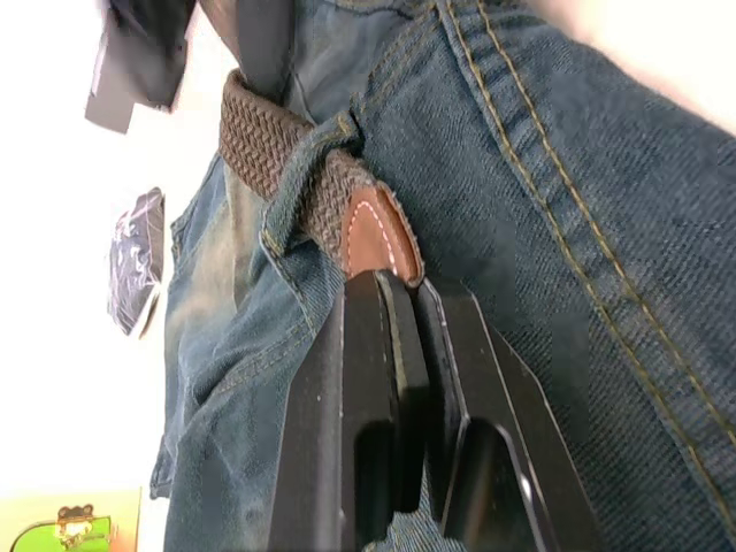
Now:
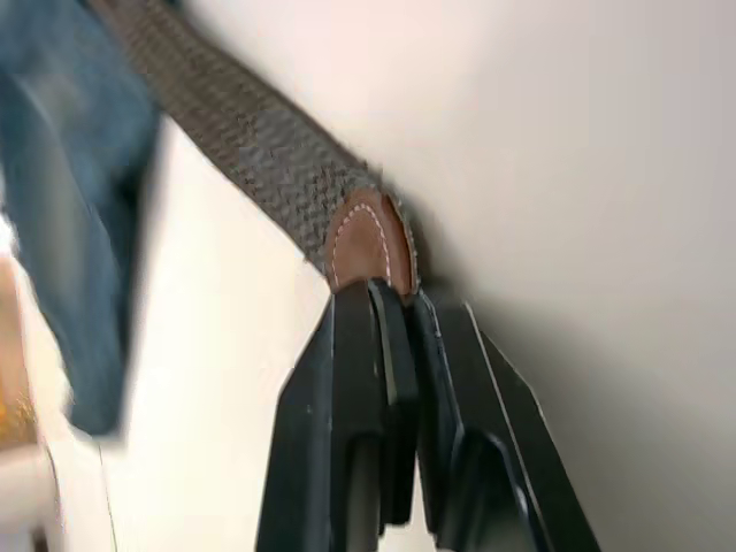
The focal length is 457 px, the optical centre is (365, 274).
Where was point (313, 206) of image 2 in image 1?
moved
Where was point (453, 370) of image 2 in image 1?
on the gripper
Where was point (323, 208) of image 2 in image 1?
moved
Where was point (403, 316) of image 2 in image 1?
on the gripper
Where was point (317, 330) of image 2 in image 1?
on the gripper
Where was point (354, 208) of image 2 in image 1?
moved
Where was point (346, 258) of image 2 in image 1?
moved
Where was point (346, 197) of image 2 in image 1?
on the gripper
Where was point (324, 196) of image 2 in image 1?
moved
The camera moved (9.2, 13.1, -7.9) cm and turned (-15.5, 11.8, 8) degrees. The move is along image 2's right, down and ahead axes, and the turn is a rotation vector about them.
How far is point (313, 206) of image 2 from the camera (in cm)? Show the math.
Same point in image 1: it moved, so can't triangulate
Estimated depth ≈ 12.1 cm
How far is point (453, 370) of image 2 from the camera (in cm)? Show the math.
Same point in image 1: it moves with the camera, so can't triangulate
Estimated depth ≈ 6.3 cm
